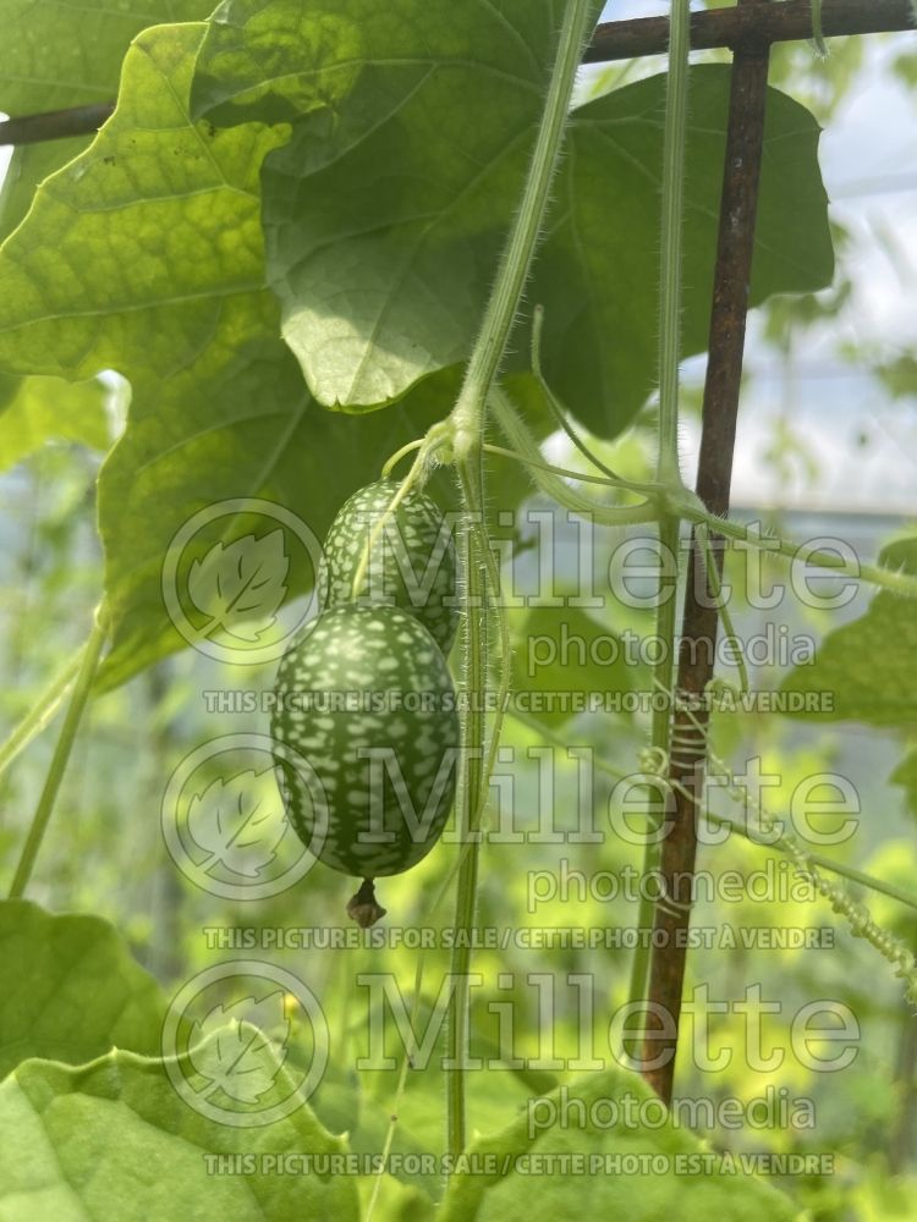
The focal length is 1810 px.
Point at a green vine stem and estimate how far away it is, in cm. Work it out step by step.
Position in the image: (61, 754)
Edge pixels: (15, 898), (103, 605)
Size in the image = √((103 - 15)² + (898 - 605)²) = 306 px
Real size ≈ 3.7 cm
Distance from the camera = focal length × real size / size in the image = 1810 × 3.7 / 306 = 21.9 cm
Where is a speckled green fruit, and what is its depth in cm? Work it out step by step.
Position in the image: (366, 739)
Edge pixels: (356, 605), (373, 876)
Size in the image = √((373 - 356)² + (876 - 605)²) = 272 px
Real size ≈ 2.6 cm
Distance from the camera = focal length × real size / size in the image = 1810 × 2.6 / 272 = 17.3 cm
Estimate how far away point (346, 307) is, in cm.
19.3
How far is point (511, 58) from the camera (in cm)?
19.9
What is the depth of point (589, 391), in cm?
22.9
